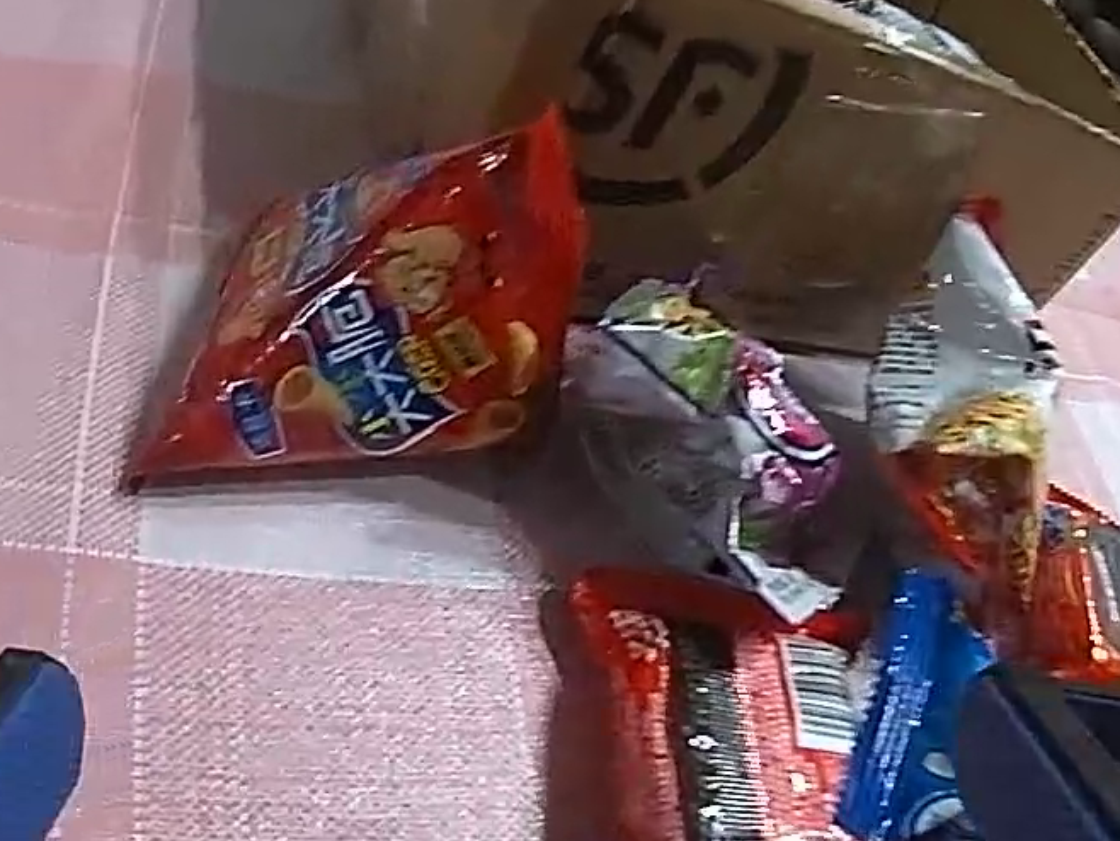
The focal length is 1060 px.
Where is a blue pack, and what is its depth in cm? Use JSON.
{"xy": [906, 741], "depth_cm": 22.6}
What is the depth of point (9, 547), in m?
0.22
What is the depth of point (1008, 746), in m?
0.10
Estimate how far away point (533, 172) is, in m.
0.22
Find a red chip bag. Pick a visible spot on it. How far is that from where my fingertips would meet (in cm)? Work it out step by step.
Where the fingertips would meet: at (522, 638), depth ≈ 13.1 cm
Red chip bag: at (378, 332), depth ≈ 22.9 cm
Ahead = object depth − fingertip depth = 22.9 − 13.1 = 9.8 cm
Right of the fingertips ≈ -3.2 cm
Down from the fingertips ≈ -4.2 cm
Distance = √(ahead² + right² + down²) = √(9.8² + (-3.2)² + (-4.2)²) = 11.1 cm
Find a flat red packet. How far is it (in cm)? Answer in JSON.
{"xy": [702, 758], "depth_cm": 21.2}
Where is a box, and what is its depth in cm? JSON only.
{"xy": [719, 77], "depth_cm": 26.5}
